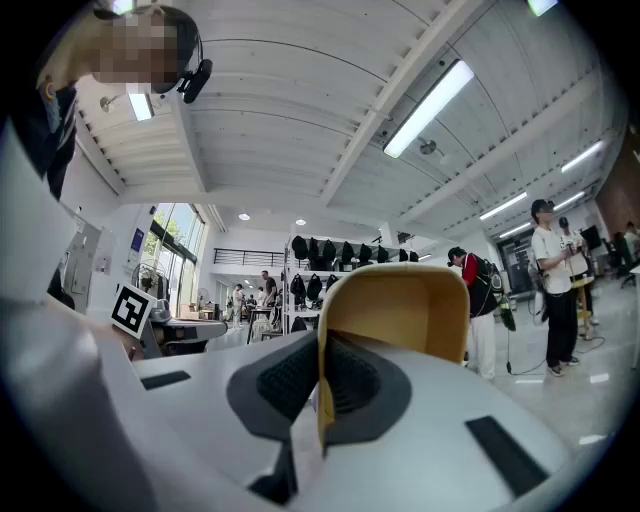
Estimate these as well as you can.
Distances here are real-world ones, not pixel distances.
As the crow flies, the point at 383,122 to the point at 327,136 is 0.7 m.
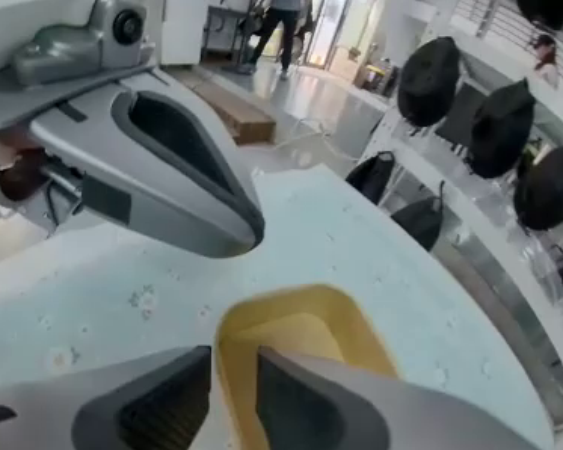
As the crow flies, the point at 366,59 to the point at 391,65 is 0.7 m.
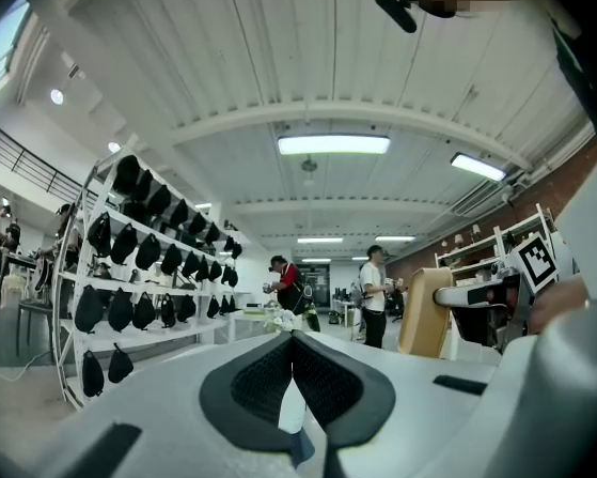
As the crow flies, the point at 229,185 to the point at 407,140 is 2.9 m.
